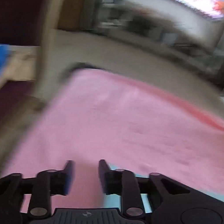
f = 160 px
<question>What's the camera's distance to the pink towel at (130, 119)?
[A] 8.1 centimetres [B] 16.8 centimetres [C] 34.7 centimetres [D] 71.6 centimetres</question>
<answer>[C] 34.7 centimetres</answer>
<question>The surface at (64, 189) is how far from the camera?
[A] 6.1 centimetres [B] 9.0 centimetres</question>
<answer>[B] 9.0 centimetres</answer>
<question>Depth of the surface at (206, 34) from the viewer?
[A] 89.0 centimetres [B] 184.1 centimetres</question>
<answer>[B] 184.1 centimetres</answer>
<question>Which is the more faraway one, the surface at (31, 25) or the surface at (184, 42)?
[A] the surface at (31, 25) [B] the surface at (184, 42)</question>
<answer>[B] the surface at (184, 42)</answer>
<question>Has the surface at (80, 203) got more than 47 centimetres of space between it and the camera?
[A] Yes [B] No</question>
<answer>[B] No</answer>
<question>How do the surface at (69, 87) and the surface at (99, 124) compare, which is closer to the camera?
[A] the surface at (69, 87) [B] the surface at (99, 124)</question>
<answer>[B] the surface at (99, 124)</answer>
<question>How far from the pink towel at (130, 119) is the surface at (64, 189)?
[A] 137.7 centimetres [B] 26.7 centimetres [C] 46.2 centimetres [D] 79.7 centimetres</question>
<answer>[B] 26.7 centimetres</answer>
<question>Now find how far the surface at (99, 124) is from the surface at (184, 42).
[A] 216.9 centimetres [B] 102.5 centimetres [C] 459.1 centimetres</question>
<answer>[A] 216.9 centimetres</answer>
